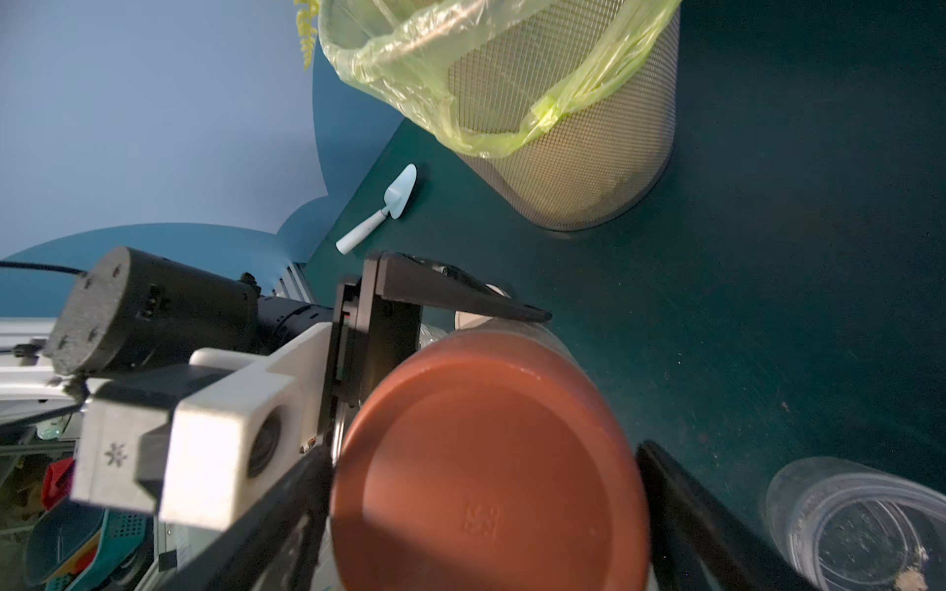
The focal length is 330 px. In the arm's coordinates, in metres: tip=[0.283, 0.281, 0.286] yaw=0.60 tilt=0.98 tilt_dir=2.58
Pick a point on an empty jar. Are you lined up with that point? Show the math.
Empty jar: pixel (860, 521)
Spot straight below the gripper: (475, 468)
Offset right in the picture ≈ 0.142 m
Offset up in the picture ≈ -0.041 m
Picture right, in the arm's axes = (cos(yaw), sin(yaw)) = (cos(0.60), sin(0.60)) = (0.825, 0.565)
Picture up, in the arm's axes = (-sin(yaw), cos(yaw)) = (-0.565, 0.825)
Move = offset right × picture right + offset up × picture up = 0.142 × (0.825, 0.565) + (-0.041) × (-0.565, 0.825) = (0.140, 0.046) m
Goal = tip + move = (0.283, 0.281) + (0.140, 0.046) = (0.423, 0.327) m
Distance to move = √(0.140² + 0.046²) = 0.147 m
Lined up (within 0.02 m)? 0.147 ≥ 0.02, so no
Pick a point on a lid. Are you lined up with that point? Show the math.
Lid: pixel (486, 476)
Spot straight below the gripper: (475, 468)
Offset right in the picture ≈ 0.011 m
Offset up in the picture ≈ 0.000 m
Picture right, in the arm's axes = (cos(yaw), sin(yaw)) = (cos(0.60), sin(0.60)) = (0.825, 0.565)
Picture up, in the arm's axes = (-sin(yaw), cos(yaw)) = (-0.565, 0.825)
Move = offset right × picture right + offset up × picture up = 0.011 × (0.825, 0.565) + 0.000 × (-0.565, 0.825) = (0.009, 0.006) m
Goal = tip + move = (0.283, 0.281) + (0.009, 0.006) = (0.292, 0.287) m
Distance to move = √(0.009² + 0.006²) = 0.011 m
Lined up (within 0.02 m)? 0.011 < 0.02, so yes
